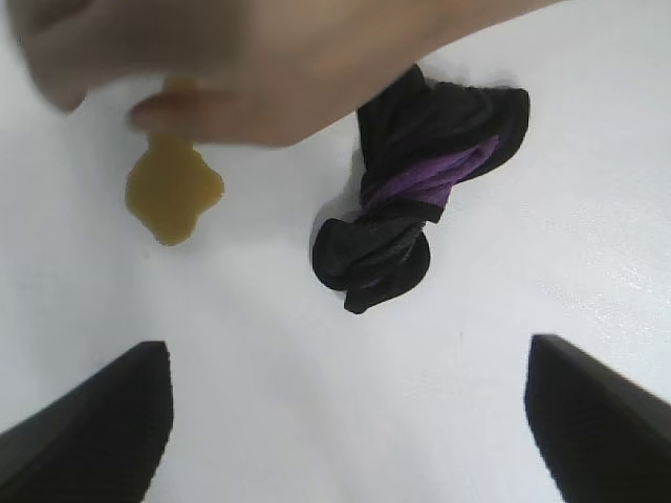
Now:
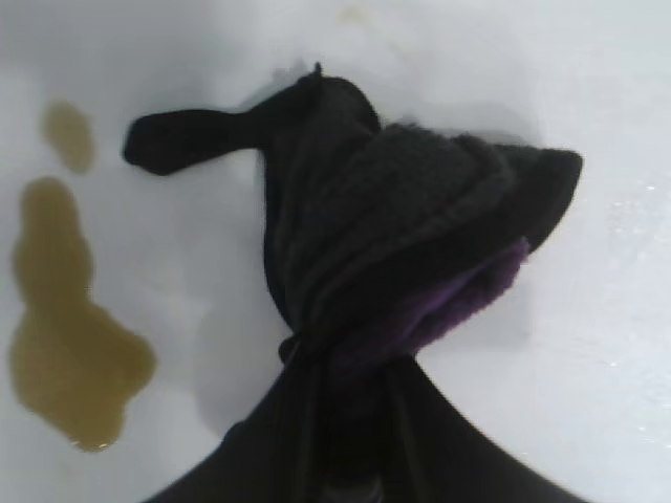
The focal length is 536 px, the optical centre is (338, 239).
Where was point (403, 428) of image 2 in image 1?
on the gripper
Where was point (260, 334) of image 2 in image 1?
[276, 177]
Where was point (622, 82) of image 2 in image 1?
[493, 59]
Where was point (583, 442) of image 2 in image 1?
[449, 258]
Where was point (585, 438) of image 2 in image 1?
[451, 256]
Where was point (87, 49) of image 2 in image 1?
out of view
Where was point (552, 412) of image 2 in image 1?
[435, 239]
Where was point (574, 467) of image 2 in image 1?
[442, 273]
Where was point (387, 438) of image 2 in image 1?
on the gripper
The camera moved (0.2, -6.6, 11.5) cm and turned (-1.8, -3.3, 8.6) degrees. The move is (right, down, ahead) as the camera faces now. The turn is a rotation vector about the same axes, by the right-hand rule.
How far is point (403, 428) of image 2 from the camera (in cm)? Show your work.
Same point in image 1: it moves with the camera, so can't triangulate
Depth ≈ 8.2 cm
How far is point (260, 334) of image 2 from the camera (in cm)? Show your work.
Same point in image 1: (276, 177)
Lens distortion: small
Without the rotation = (276, 177) rotated by (1.8, 3.3, -8.6) degrees = (297, 168)
Parallax in y = 168 - 334 = -166 px
Pixels from centre = 168 - 239 = -71 px
Depth = (focal length * move down - pixels from centre * move ahead) / parallax = (536 * (-6.6) - (-71) * 11.5) / (-166) = (-3537.6 - (-816.5)) / (-166) = -2721.1 / (-166) = 16.4 cm
